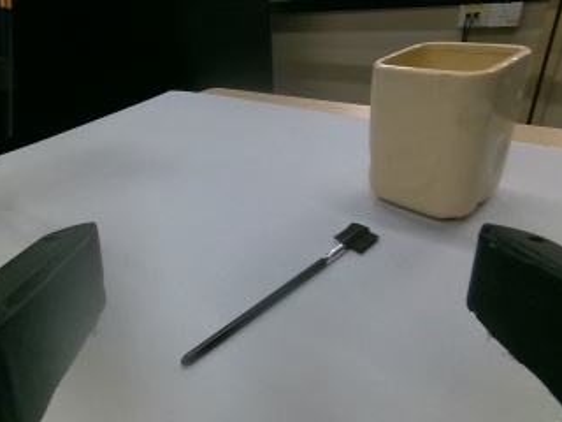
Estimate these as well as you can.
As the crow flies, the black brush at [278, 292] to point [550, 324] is 7.1 inches.
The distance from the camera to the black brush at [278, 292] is 9.6 inches.
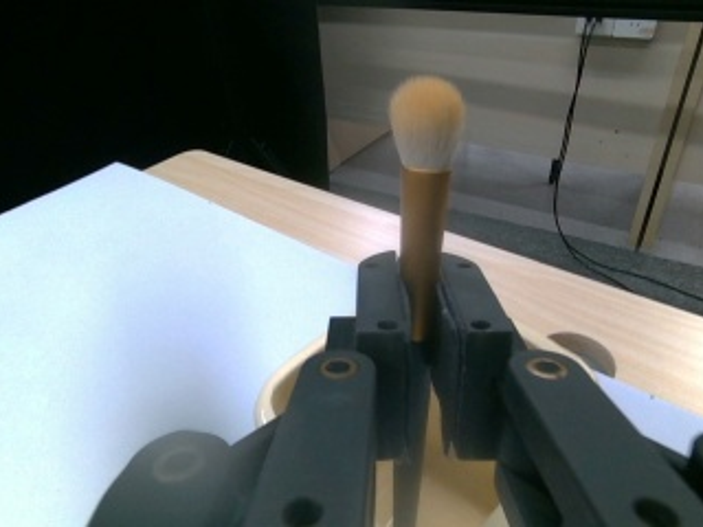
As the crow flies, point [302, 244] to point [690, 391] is 11.4 inches.
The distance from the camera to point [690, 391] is 10.6 inches.
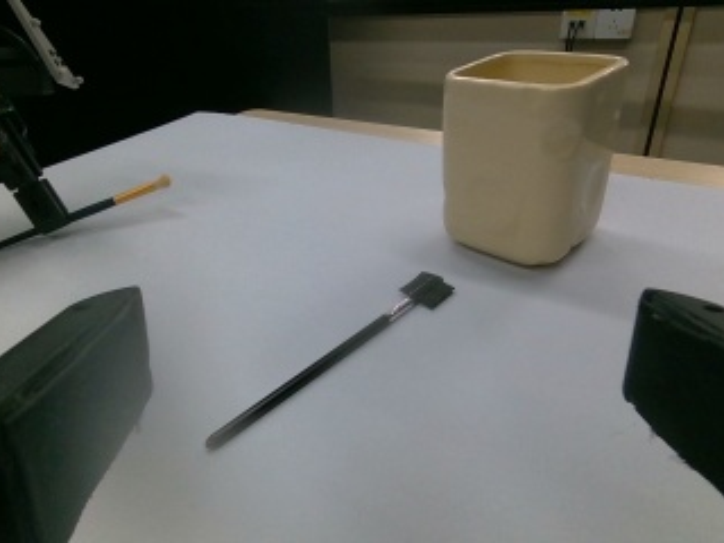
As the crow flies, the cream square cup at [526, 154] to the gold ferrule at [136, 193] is 12.9 inches.
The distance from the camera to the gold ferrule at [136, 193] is 16.7 inches.
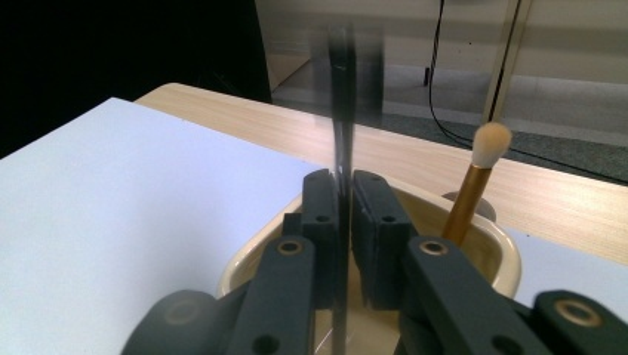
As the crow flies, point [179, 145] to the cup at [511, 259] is 14.4 inches.
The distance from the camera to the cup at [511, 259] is 4.1 inches.
